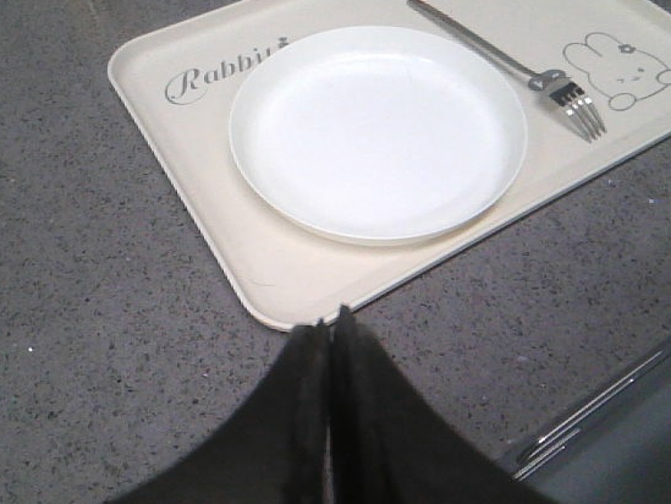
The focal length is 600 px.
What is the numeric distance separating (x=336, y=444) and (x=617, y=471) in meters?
0.22

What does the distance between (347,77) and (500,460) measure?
262 mm

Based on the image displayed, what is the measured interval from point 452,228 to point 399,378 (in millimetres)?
246

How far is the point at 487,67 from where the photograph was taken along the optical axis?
1.299 feet

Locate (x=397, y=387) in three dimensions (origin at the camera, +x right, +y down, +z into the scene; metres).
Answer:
(0.009, 0.021, 0.092)

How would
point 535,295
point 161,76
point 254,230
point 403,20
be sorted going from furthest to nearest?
point 403,20 → point 161,76 → point 254,230 → point 535,295

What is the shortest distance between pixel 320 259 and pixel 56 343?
14.3 cm

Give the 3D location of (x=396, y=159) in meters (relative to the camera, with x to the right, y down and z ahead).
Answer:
(0.038, -0.058, 0.372)

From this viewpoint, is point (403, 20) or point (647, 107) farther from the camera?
point (403, 20)

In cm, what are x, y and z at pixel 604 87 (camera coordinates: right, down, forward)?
(18.4, -11.3, 41.0)

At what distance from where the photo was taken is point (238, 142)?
0.37 m

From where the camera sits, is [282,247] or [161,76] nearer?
[282,247]

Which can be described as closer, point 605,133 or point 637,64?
point 605,133

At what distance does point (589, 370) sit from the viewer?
0.985 feet

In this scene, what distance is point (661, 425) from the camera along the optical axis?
0.28m

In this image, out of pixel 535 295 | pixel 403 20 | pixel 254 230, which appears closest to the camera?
pixel 535 295

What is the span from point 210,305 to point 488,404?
5.91 inches

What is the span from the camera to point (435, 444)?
77 mm

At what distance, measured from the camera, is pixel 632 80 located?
41.3 cm

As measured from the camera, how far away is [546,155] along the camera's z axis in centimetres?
37.6

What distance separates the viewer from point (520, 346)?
30.7 cm

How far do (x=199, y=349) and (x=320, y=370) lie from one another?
0.22m

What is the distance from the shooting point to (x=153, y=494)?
6.4 cm
